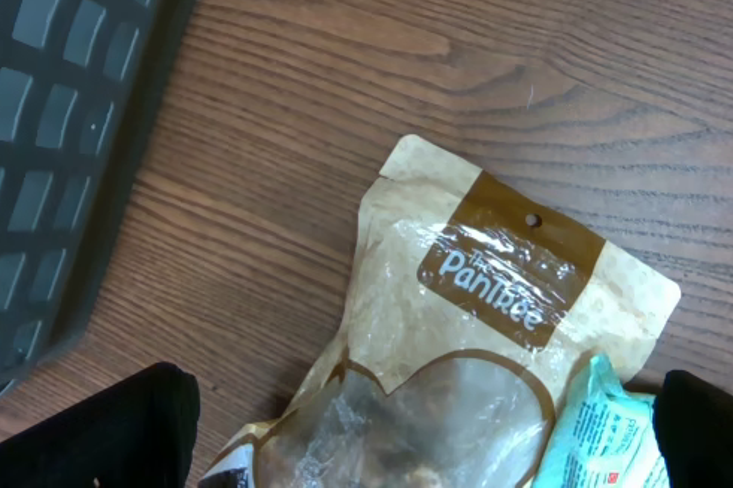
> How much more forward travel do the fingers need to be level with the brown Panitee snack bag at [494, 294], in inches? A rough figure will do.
5 in
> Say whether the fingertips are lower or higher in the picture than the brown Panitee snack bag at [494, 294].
lower
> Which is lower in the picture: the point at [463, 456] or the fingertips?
the point at [463, 456]
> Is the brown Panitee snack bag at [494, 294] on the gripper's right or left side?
right
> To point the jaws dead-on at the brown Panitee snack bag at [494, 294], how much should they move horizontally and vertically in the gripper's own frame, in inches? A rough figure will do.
1 in right / 2 in down
